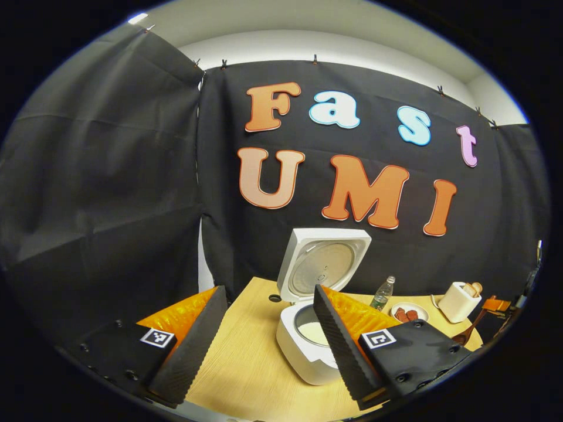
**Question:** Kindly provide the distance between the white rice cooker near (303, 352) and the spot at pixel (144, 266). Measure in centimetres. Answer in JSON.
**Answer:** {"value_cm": 66.0}

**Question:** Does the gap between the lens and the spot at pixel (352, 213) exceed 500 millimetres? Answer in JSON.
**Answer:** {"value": true}

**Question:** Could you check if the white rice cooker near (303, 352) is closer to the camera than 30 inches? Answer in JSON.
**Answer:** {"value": true}

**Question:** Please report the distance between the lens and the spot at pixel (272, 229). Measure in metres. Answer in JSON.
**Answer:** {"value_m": 0.891}

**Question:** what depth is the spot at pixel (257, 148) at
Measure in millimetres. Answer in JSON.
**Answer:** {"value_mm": 826}

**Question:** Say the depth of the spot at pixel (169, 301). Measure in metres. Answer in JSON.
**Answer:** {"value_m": 0.718}

